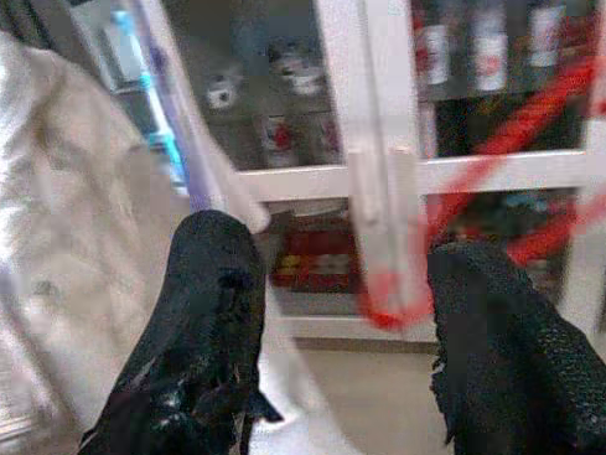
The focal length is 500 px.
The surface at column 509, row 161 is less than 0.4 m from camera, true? No.
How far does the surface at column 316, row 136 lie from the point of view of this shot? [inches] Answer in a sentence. The surface at column 316, row 136 sits 37.8 in from the camera.
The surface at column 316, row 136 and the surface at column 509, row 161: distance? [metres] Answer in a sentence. A straight line from the surface at column 316, row 136 to the surface at column 509, row 161 would be 0.353 m long.
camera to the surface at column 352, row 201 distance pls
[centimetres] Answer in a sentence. The surface at column 352, row 201 lies at roughly 88.1 cm from the camera.
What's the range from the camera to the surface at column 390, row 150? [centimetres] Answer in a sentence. The distance from the camera to the surface at column 390, row 150 is 81.7 cm.
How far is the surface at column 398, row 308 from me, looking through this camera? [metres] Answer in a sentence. The surface at column 398, row 308 has a depth from the camera of 1.011 m.
